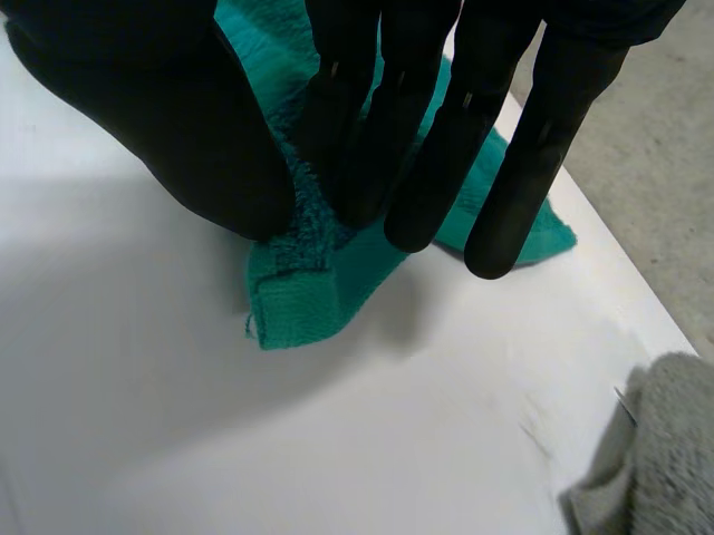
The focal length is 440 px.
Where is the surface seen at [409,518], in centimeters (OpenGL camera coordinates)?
(1.6, -7.0, -11.9)

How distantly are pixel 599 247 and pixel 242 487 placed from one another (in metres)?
0.408

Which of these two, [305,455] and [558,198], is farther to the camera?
[558,198]

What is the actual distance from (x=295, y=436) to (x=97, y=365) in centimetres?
4.8

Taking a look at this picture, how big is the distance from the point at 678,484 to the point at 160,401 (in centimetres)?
15.7

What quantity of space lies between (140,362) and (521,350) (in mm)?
165

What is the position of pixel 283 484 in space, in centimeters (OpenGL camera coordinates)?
(-1.6, -5.1, -10.2)

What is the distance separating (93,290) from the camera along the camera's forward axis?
98mm

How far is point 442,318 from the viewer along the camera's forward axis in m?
0.176

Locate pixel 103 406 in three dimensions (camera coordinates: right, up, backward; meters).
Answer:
(-0.051, -0.029, -0.089)

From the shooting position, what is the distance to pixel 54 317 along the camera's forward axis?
91mm

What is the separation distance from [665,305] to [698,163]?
0.150 meters

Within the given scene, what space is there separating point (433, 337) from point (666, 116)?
1.427 feet

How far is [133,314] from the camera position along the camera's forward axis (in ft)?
0.330

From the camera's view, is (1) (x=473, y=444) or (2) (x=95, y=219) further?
(1) (x=473, y=444)

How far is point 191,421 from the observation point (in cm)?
9.6

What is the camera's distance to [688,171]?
17.18 inches

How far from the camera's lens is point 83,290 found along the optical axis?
0.097 meters

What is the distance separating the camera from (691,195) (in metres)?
0.438

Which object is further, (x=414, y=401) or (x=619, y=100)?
(x=619, y=100)

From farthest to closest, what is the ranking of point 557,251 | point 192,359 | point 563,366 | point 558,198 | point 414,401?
point 558,198
point 557,251
point 563,366
point 414,401
point 192,359

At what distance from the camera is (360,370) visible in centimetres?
13.4

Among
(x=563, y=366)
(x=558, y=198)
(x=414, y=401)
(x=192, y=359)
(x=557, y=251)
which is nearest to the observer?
(x=192, y=359)
